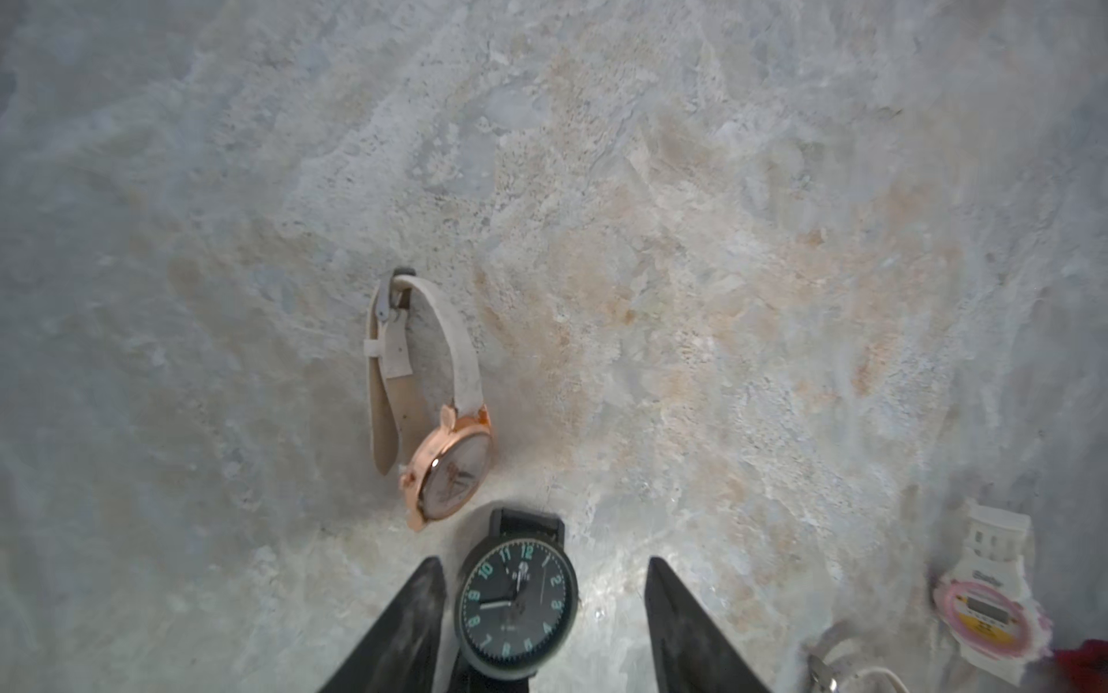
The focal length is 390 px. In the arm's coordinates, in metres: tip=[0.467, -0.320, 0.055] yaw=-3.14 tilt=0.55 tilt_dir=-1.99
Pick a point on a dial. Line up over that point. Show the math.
Dial: pixel (517, 600)
Going straight down, the gripper lands at: (521, 519)
Error right in the image ≈ -0.002 m
Error up in the image ≈ -0.022 m
Image right, in the arm's axes = (cos(yaw), sin(yaw)) = (cos(-3.14), sin(-3.14)) = (-1.000, -0.002)
Image up, in the arm's axes = (-sin(yaw), cos(yaw)) = (0.002, -1.000)
Move = error right * image right + error up * image up = -0.002 * (-1.000, -0.002) + (-0.022) * (0.002, -1.000) = (0.002, 0.022) m
Goal = tip + move = (0.467, -0.320) + (0.002, 0.022) = (0.469, -0.298) m
Length of the move = sqrt(0.002^2 + 0.022^2) = 0.022 m
Lined up before the move (within 0.02 m)? 0.022 >= 0.02, so no
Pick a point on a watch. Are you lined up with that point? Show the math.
Watch: pixel (444, 453)
Going straight down, the gripper lands at: (521, 519)
Error right in the image ≈ -0.024 m
Error up in the image ≈ 0.026 m
Image right, in the arm's axes = (cos(yaw), sin(yaw)) = (cos(-3.14), sin(-3.14)) = (-1.000, -0.002)
Image up, in the arm's axes = (-sin(yaw), cos(yaw)) = (0.002, -1.000)
Move = error right * image right + error up * image up = -0.024 * (-1.000, -0.002) + 0.026 * (0.002, -1.000) = (0.024, -0.026) m
Goal = tip + move = (0.467, -0.320) + (0.024, -0.026) = (0.491, -0.346) m
Length of the move = sqrt(0.024^2 + (-0.026)^2) = 0.035 m
Lined up (within 0.02 m)? 0.035 >= 0.02, so no
